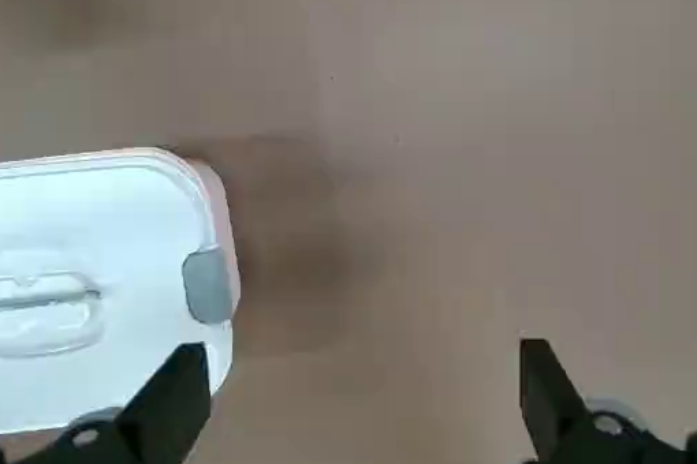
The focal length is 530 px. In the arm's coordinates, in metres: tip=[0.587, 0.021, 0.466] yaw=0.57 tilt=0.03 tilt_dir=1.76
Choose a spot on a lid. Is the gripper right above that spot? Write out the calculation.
Lid: pixel (70, 279)
Going straight down, the gripper lands at: (387, 172)
Gap right in the image ≈ -0.276 m
Gap up in the image ≈ -0.073 m
Image right, in the arm's axes = (cos(yaw), sin(yaw)) = (cos(0.57), sin(0.57)) = (0.842, 0.540)
Image up, in the arm's axes = (-sin(yaw), cos(yaw)) = (-0.540, 0.842)
Move = gap right × image right + gap up × image up = -0.276 × (0.842, 0.540) + (-0.073) × (-0.540, 0.842) = (-0.193, -0.211) m
Goal = tip + move = (0.587, 0.021) + (-0.193, -0.211) = (0.394, -0.190) m
Length of the move = √((-0.193)² + (-0.211)²) = 0.286 m
Lined up (within 0.02 m)? 0.286 ≥ 0.02, so no
